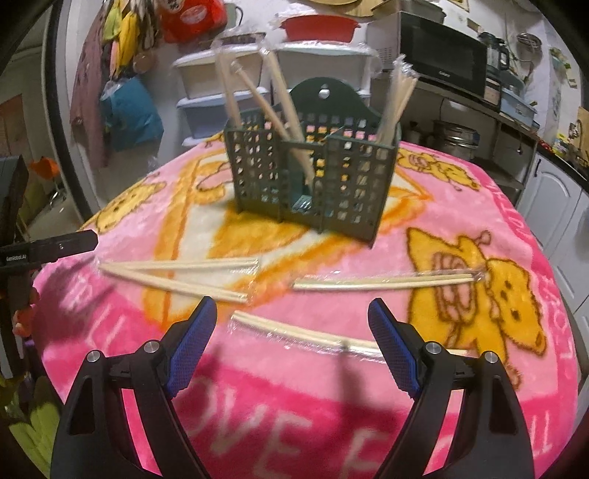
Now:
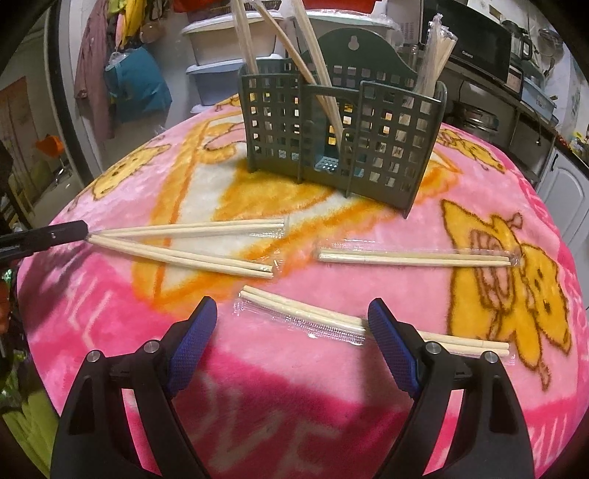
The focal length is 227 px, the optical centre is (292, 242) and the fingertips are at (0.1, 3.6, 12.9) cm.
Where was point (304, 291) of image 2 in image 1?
[281, 313]
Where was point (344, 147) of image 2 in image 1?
[315, 192]
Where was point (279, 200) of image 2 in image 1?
[263, 239]
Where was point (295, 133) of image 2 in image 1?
[274, 180]
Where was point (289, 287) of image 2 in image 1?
[269, 311]
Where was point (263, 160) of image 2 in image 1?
[249, 202]
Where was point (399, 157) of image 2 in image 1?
[362, 198]
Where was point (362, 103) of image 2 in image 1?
[328, 155]
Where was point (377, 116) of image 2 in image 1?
[341, 165]
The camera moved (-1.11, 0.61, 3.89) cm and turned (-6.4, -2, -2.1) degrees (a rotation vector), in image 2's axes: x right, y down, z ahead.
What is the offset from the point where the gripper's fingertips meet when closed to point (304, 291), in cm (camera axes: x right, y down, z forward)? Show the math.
In image 1: (281, 313)
Lens distortion: small
With the camera's turn undone = (281, 313) rotated by (6.4, 2, 2.1) degrees = (287, 286)
Shift in x = 287 - 304 = -17 px
Pixels from centre = 287 - 292 = -5 px
Depth = (focal length * move right - pixels from centre * move ahead) / shift = (227 * (-1.11) - (-5) * 3.89) / (-17) = (-251.97 - (-19.45)) / (-17) = -232.52 / (-17) = 13.7 cm
Right of the camera = (x - centre x) * depth / focal length = (304 - 292) * 13.7 / 227 = 0.7 cm
Down from the camera = (y - centre y) * depth / focal length = (291 - 242) * 13.7 / 227 = 3.0 cm
Offset = (right, down, depth) - fingertips = (0.7, 3.0, 13.7) - (0.1, 3.6, 12.9) = (0.6, -0.6, 0.8) cm
Between the fingers? maybe
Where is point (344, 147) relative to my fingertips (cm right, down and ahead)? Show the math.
In image 1: (315, 192)
Lens distortion: too large to triangulate
Depth ~ 17.3 cm
Right of the camera ~ 4.4 cm
Down from the camera ~ -7.9 cm
Offset = (right, down, depth) - fingertips = (4.4, -7.9, 17.3) - (0.1, 3.6, 12.9) = (4.3, -11.5, 4.4) cm
Between the fingers? no
